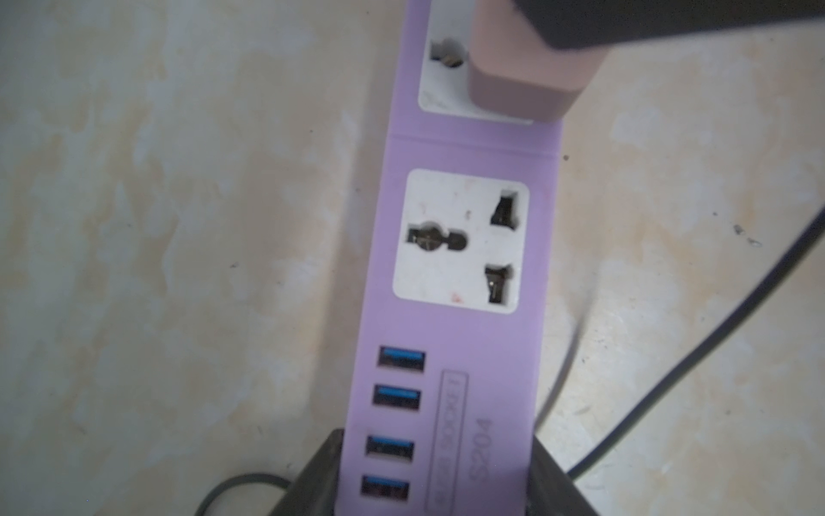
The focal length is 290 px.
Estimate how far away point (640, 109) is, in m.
0.102
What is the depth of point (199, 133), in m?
0.103
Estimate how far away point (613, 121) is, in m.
0.101
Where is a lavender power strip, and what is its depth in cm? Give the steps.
Location: (445, 379)
Endpoints: (370, 256), (547, 276)
Size in the image = sqrt((547 - 370)**2 + (276 - 256)**2) = 178 px
Physical size ~ 4.5 cm
Depth = focal length * physical size / size in the image = 290 * 4.5 / 178 = 7.3 cm
